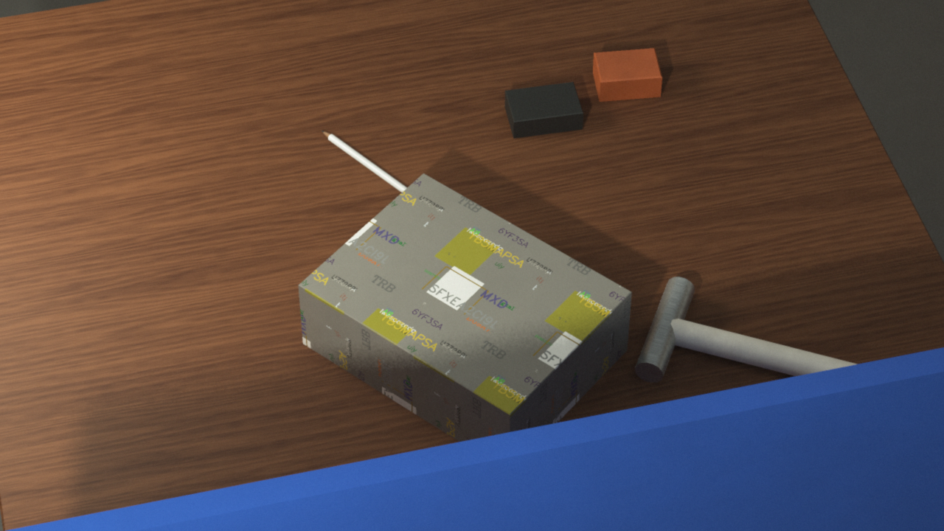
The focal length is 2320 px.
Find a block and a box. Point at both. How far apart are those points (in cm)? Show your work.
Block: pixel (627, 74), depth ≈ 234.4 cm
Box: pixel (543, 110), depth ≈ 231.7 cm
Gap across the image ≈ 9.3 cm
Depth gap = 234.4 - 231.7 = 2.7 cm
Straight-line distance = sqrt(gap across the image^2 + depth gap^2) = sqrt(9.3^2 + 2.7^2) = 9.7 cm
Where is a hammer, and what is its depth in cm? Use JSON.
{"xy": [715, 341], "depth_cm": 211.7}
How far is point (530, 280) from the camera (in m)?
2.086
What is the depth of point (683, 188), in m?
2.279
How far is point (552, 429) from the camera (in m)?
1.533
